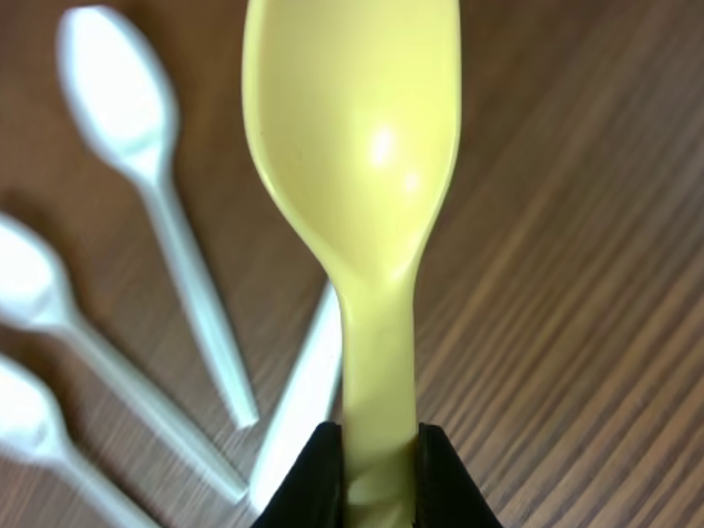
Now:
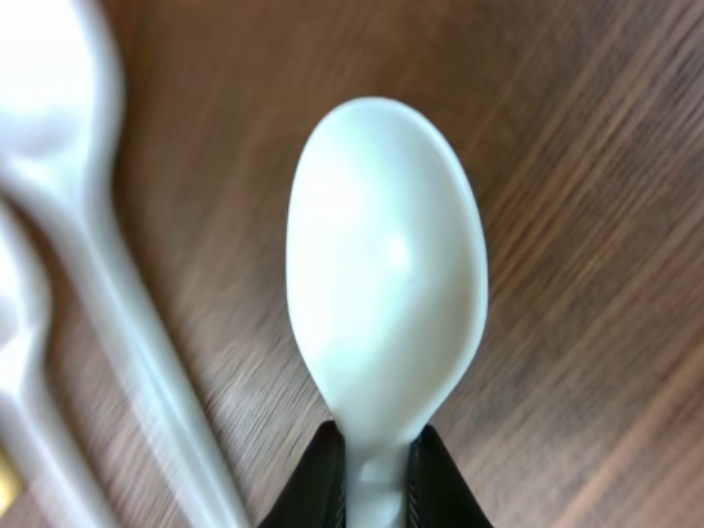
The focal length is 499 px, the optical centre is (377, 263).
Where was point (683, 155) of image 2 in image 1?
[491, 140]
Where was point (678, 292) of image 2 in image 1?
[493, 213]
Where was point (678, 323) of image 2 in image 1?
[494, 231]
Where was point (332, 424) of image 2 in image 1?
on the gripper
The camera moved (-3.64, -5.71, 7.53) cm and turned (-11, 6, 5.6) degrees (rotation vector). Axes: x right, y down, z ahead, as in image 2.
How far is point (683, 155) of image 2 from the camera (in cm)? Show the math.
Same point in image 1: (491, 140)
Lens distortion: small
Without the rotation = (491, 140) rotated by (11, -6, -5.6) degrees = (425, 26)
Parallax in x = 425 − 683 = -258 px
Pixels from centre = 425 − 377 = 48 px
Depth = (focal length × move right − pixels from centre × move ahead) / parallax = (499 × (-3.64) − 48 × 7.53) / (-258) = (-1816.36 − 361.44) / (-258) = -2177.8 / (-258) = 8.4 cm
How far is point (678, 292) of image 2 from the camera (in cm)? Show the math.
Same point in image 1: (493, 213)
Lens distortion: small
Without the rotation = (493, 213) rotated by (11, -6, -5.6) degrees = (432, 106)
Parallax in x = 432 − 678 = -246 px
Pixels from centre = 432 − 377 = 55 px
Depth = (focal length × move right − pixels from centre × move ahead) / parallax = (499 × (-3.64) − 55 × 7.53) / (-246) = (-1816.36 − 414.15) / (-246) = -2230.51 / (-246) = 9.1 cm
